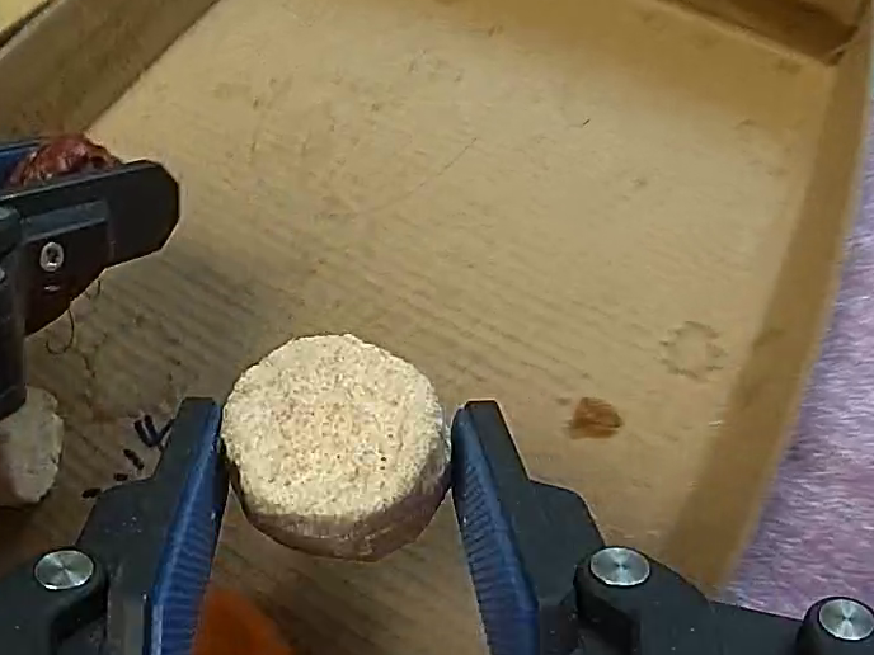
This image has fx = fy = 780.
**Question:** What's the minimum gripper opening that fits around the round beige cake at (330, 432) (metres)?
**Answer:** 0.032 m

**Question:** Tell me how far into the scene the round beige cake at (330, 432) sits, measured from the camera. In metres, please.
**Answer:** 0.108 m

